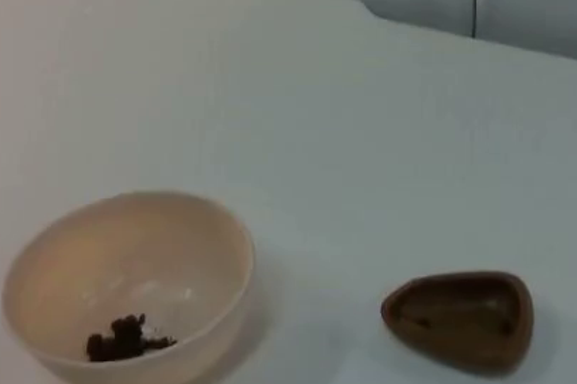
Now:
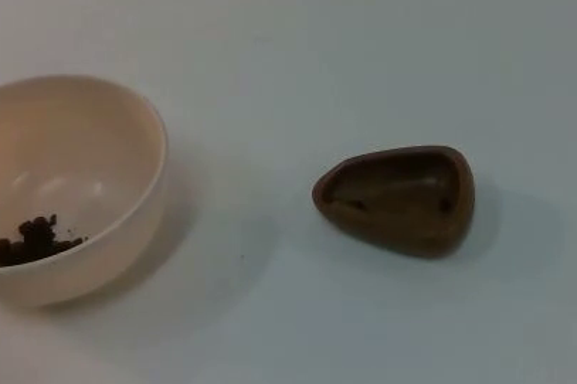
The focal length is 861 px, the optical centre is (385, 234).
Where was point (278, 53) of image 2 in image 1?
[354, 177]
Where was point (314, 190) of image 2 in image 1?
[382, 306]
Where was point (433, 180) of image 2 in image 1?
[494, 304]
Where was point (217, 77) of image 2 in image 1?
[297, 196]
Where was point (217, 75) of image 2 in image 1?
[297, 195]
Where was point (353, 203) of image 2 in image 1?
[419, 320]
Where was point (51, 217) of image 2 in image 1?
[140, 316]
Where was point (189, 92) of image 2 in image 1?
[271, 209]
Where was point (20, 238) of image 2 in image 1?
[111, 334]
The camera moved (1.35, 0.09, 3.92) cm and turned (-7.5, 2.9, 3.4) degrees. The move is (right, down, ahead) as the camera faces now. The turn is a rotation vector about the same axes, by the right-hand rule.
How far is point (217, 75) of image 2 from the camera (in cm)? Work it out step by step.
Match in image 1: (297, 195)
Lens distortion: small
Corrected for the turn = (297, 195) rotated by (7.5, -2.9, -3.4) degrees = (245, 87)
Parallax in x = 245 - 217 = 28 px
Pixels from centre = 245 - 385 = -140 px
Depth = (focal length × move right - pixels from centre × move ahead) / parallax = (861 × 1.35 - (-140) × 3.92) / 28 = (1162.35 - (-548.8)) / 28 = 1711.15 / 28 = 61.1 cm
